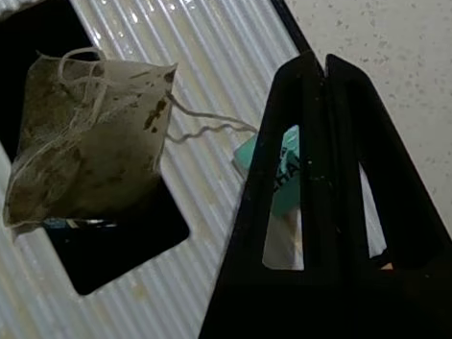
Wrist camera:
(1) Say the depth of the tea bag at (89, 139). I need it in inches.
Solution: About 5.5in.
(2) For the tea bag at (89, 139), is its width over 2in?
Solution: No
